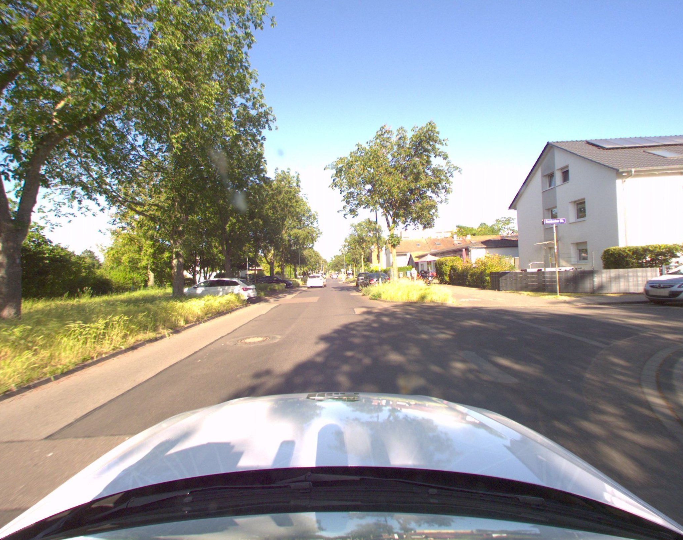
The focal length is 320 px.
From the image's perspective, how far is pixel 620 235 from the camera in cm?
1897

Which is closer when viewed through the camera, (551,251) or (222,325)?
(222,325)

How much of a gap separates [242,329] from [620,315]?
10.5 m

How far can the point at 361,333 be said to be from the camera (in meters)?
7.75

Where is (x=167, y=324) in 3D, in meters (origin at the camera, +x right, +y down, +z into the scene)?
(-5.31, 1.63, 9.59)

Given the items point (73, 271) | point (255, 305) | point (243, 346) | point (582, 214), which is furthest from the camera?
point (582, 214)

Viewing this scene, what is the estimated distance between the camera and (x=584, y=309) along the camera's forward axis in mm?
10583

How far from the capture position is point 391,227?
62.4ft

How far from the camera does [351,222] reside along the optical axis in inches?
1594

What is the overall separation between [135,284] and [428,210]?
1046 inches

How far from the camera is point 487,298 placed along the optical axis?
1519cm

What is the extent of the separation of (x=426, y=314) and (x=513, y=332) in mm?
3485

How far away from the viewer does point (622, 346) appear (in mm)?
5995

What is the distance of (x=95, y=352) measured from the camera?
6355 millimetres

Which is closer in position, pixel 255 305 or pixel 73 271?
pixel 255 305

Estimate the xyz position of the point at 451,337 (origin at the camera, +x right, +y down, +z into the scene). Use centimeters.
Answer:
(234, 143, 700)

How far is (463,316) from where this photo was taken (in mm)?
9954

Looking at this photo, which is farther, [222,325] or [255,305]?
[255,305]

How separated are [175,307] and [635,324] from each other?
12.2 m

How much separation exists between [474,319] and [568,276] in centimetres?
904

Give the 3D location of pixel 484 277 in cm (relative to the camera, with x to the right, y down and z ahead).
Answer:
(880, 47, 2039)

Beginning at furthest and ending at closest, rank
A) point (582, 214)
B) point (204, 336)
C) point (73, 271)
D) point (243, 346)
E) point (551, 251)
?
point (551, 251) > point (582, 214) > point (73, 271) > point (204, 336) > point (243, 346)

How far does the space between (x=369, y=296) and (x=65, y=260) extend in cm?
1887
